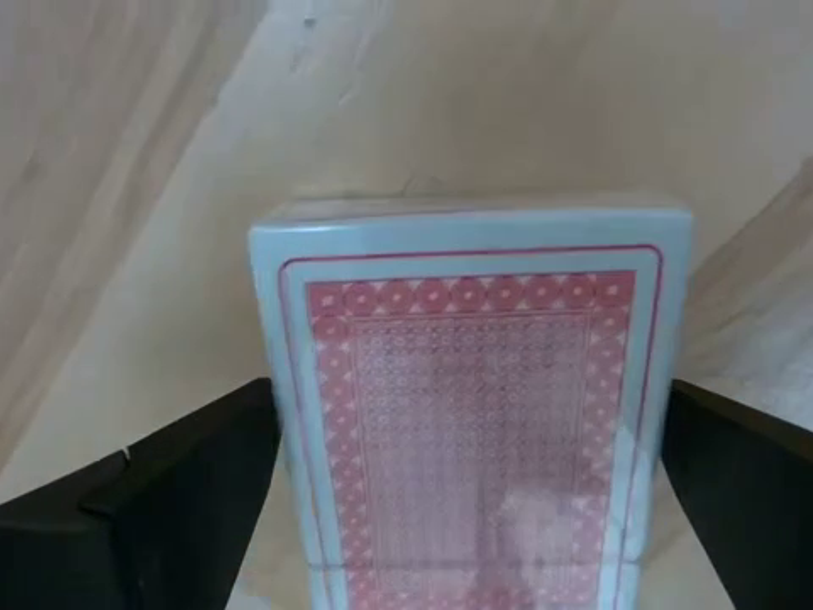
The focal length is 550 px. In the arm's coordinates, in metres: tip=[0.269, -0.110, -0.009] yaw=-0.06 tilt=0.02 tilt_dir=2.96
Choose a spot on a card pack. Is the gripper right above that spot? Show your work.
Card pack: at (470, 407)
Spot straight below the gripper: (474, 406)
Error right in the picture ≈ -0.002 m
Error up in the picture ≈ 0.009 m
Picture right, in the arm's axes = (cos(yaw), sin(yaw)) = (cos(-0.06), sin(-0.06)) = (0.998, -0.060)
Picture up, in the arm's axes = (-sin(yaw), cos(yaw)) = (0.060, 0.998)
Move = error right × picture right + error up × picture up = -0.002 × (0.998, -0.060) + 0.009 × (0.060, 0.998) = (-0.001, 0.009) m
Goal = tip + move = (0.269, -0.110) + (-0.001, 0.009) = (0.268, -0.101) m
Distance to move = √((-0.001)² + 0.009²) = 0.009 m
Lined up (within 0.02 m)? 0.009 < 0.02, so yes
